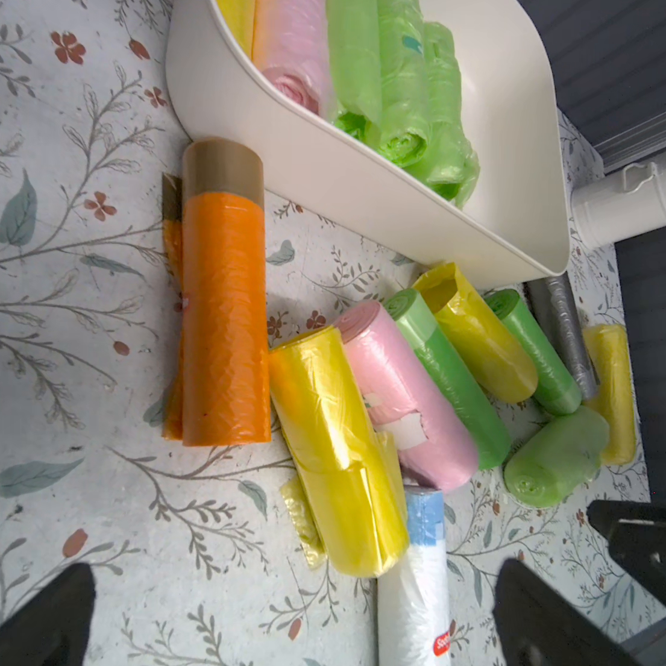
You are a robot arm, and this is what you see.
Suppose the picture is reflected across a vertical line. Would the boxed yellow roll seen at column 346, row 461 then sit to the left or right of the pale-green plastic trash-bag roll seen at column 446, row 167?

right

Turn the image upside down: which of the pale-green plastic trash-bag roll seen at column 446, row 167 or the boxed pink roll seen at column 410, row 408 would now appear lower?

the pale-green plastic trash-bag roll

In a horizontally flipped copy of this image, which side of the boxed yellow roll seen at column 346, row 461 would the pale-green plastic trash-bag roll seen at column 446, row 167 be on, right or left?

left

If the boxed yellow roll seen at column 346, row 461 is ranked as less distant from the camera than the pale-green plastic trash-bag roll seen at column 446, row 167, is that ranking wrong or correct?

correct

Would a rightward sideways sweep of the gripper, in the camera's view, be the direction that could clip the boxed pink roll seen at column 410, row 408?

yes

